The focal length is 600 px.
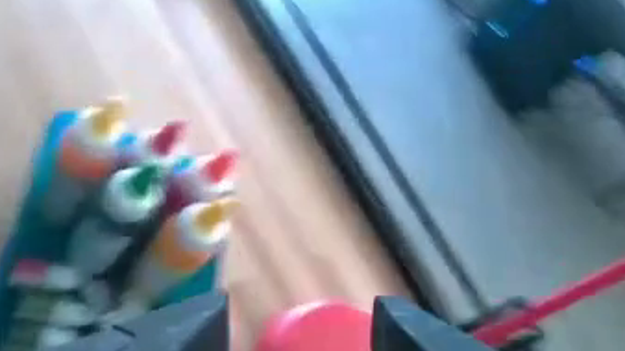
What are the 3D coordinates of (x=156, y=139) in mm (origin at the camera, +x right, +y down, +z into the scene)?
(-93, -21, 351)

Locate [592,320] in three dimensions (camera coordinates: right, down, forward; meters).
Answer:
(1.137, 0.599, 2.540)

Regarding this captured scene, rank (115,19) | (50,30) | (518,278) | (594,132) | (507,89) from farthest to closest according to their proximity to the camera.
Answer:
(594,132)
(507,89)
(518,278)
(115,19)
(50,30)

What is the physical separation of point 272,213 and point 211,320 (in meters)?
0.436

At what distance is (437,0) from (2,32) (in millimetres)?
3071

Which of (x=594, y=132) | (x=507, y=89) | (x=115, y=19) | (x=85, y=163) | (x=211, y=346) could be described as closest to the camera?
(x=211, y=346)

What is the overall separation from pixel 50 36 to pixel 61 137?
0.183 meters

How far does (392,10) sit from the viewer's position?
114.77 inches

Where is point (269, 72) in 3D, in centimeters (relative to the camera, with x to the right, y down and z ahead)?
(-4.7, -10.5, 62.9)

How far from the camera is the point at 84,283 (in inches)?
14.19

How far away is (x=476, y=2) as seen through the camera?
319.8 centimetres

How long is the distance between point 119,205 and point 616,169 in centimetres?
330.7

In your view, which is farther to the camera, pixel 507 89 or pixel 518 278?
pixel 507 89

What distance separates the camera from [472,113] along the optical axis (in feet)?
9.355

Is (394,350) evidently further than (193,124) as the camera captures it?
No

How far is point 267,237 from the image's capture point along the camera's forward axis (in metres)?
0.509

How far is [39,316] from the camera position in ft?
1.109

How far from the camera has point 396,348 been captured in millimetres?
92

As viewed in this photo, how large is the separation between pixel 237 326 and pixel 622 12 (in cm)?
284.2

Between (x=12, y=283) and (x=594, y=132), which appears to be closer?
(x=12, y=283)

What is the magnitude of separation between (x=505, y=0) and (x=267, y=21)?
2626 millimetres

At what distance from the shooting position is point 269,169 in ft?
1.818

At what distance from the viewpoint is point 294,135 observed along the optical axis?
0.601 metres
